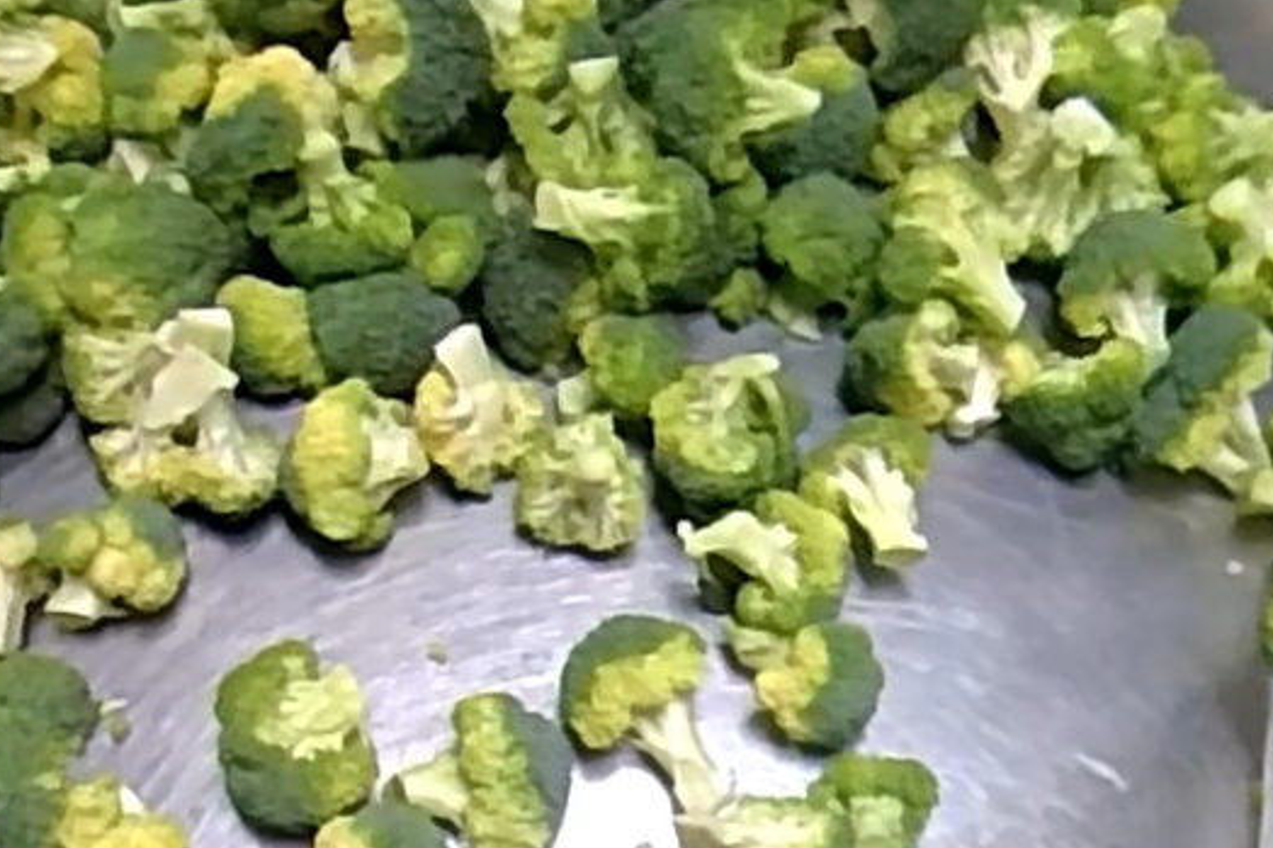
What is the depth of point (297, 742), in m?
0.511
